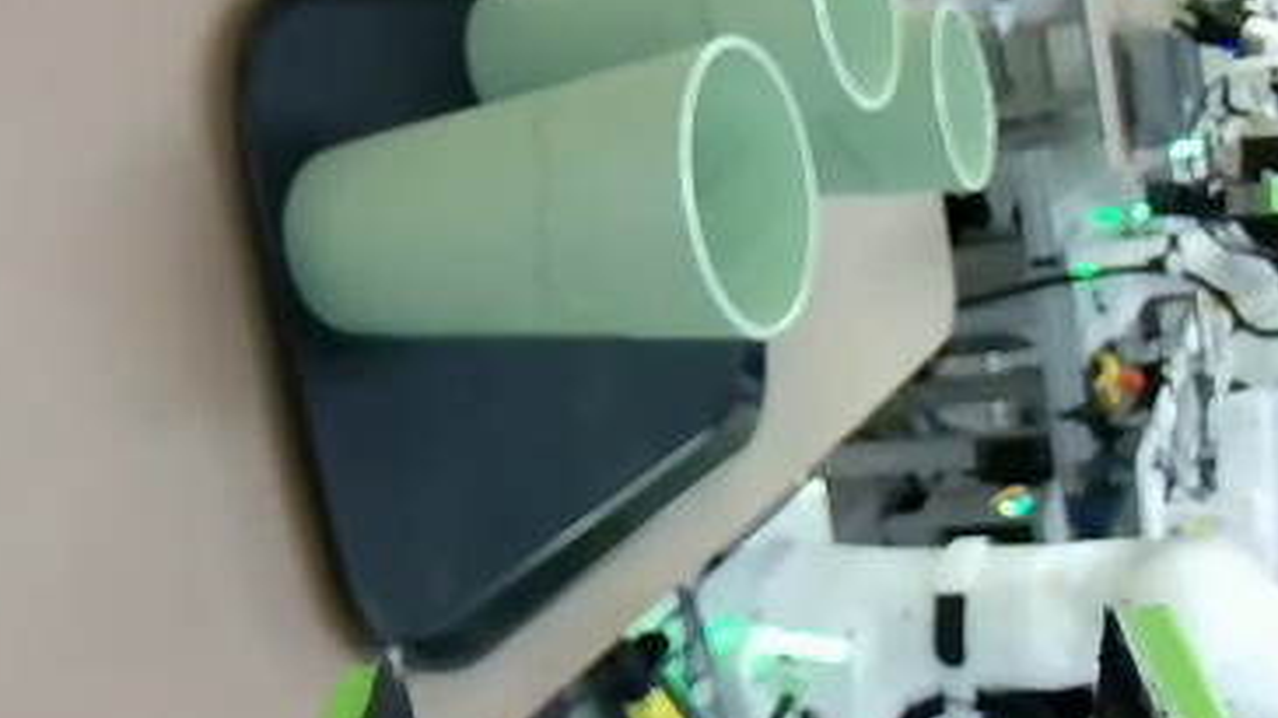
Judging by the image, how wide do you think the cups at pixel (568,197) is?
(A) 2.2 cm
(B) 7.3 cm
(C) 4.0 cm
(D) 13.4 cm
(B) 7.3 cm
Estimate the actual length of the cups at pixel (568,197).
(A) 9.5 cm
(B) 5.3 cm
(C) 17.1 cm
(C) 17.1 cm
